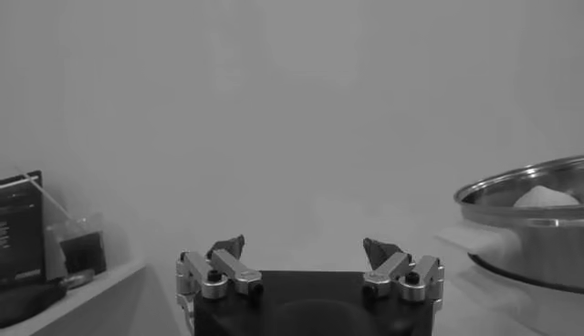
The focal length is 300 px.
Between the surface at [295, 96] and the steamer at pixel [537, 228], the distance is 19 inches.
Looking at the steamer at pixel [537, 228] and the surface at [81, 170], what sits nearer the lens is the steamer at pixel [537, 228].
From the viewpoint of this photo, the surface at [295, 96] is 26 inches away.
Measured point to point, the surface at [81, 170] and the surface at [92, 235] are 6 inches apart.
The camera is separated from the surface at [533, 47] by 24 inches.
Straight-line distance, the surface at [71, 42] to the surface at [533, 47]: 39 inches.
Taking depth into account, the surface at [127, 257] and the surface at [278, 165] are 16 inches apart.
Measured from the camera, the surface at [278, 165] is 26 inches away.
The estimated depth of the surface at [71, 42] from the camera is 26 inches.
